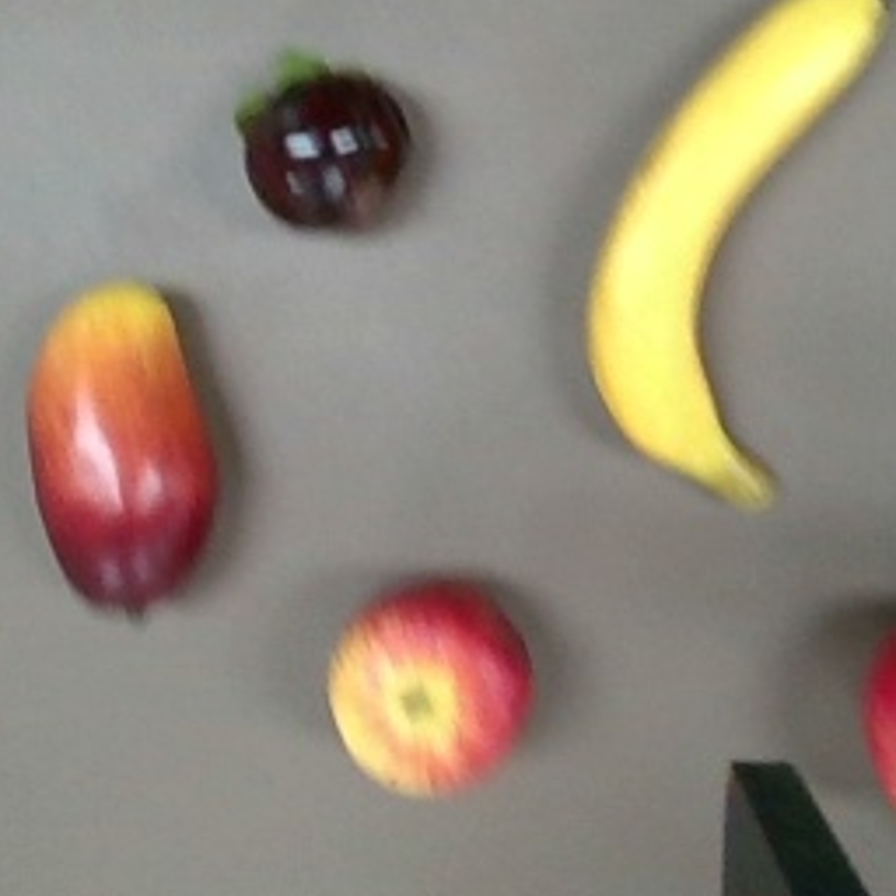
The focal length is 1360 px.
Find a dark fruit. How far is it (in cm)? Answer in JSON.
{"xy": [323, 131], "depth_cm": 47.3}
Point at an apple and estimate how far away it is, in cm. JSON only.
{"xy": [435, 670], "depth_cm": 46.5}
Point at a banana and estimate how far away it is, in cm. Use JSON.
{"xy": [813, 40], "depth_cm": 46.7}
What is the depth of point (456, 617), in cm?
47.0
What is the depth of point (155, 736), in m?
0.545
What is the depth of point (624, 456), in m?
0.517
